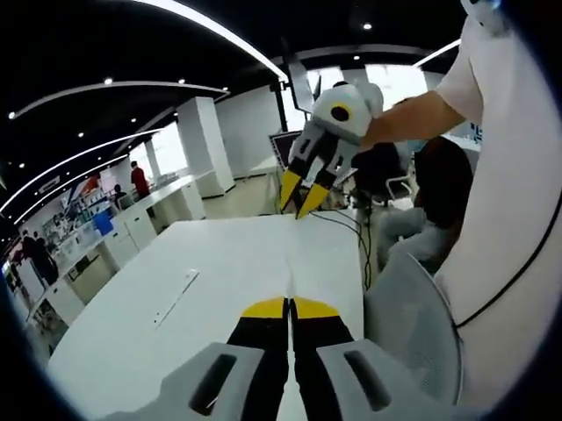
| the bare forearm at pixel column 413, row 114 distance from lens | 230 mm |
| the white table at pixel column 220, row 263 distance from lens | 665 mm |
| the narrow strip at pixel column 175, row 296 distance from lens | 515 mm |
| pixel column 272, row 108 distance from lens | 4227 mm |
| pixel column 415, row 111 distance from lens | 226 mm |
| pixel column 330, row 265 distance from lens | 549 mm |
